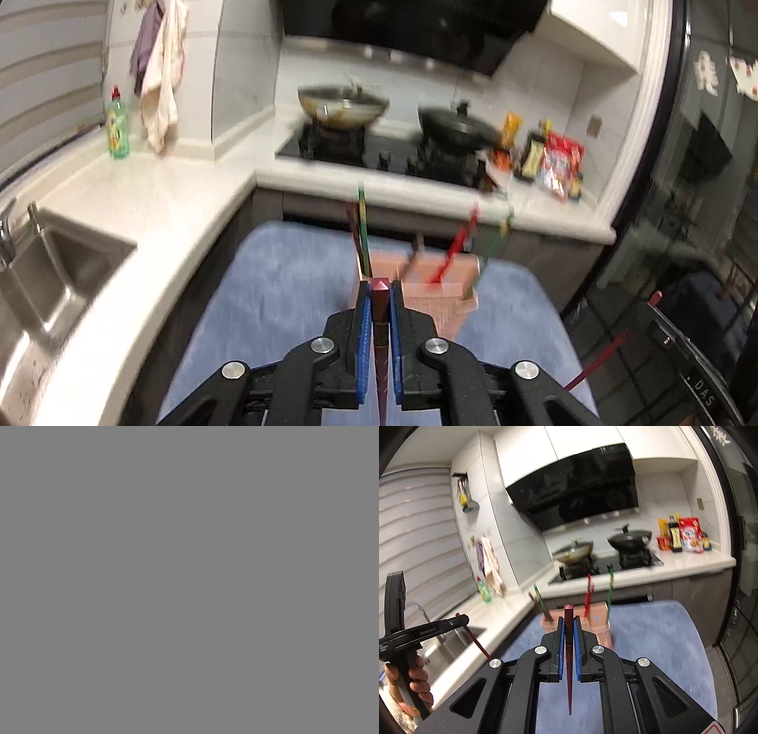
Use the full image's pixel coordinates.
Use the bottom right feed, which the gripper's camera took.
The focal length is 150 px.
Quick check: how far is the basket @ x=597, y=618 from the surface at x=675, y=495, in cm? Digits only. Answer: 129.0
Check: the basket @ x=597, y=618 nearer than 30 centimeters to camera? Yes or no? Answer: No
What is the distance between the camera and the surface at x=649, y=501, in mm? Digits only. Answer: 959
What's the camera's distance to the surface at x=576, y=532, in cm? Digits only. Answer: 127.1
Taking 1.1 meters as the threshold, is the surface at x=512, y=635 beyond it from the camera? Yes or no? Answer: No
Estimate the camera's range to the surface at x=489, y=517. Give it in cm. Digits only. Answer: 80.8
